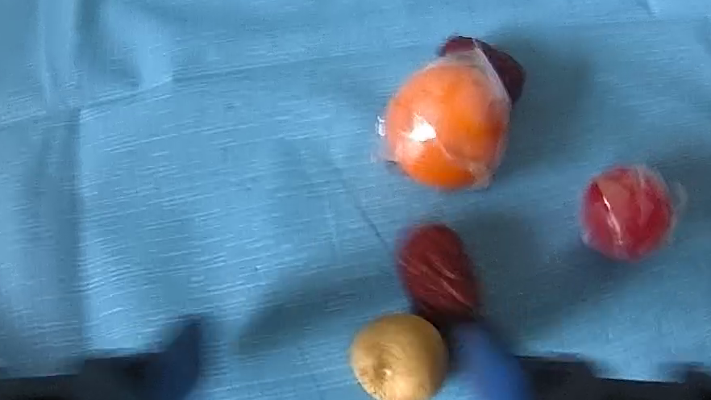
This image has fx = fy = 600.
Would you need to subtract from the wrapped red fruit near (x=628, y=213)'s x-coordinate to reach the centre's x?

Yes.

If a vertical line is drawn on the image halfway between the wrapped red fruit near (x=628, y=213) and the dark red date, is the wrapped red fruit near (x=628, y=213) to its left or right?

Right.

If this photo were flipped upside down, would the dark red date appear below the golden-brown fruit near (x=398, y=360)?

Yes.

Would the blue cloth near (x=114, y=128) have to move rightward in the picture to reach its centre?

Yes.

